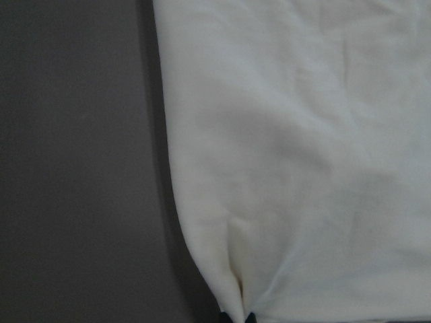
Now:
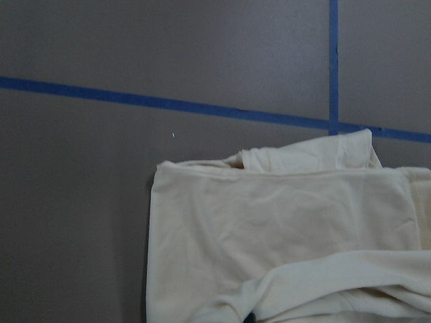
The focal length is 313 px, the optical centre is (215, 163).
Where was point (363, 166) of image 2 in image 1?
out of view
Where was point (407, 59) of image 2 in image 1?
out of view
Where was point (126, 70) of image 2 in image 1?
out of view
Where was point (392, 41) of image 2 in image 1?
out of view
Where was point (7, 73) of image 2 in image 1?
out of view
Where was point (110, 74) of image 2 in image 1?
out of view
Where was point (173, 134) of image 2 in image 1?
out of view
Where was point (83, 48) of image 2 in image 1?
out of view
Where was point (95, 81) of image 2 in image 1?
out of view
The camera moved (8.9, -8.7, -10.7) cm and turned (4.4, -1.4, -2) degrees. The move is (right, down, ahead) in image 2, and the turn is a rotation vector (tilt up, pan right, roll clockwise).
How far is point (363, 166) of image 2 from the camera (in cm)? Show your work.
Match in image 1: out of view, so can't triangulate
Estimated depth ≈ 30.8 cm
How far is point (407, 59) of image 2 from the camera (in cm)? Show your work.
Match in image 1: out of view, so can't triangulate
Estimated depth ≈ 34.4 cm
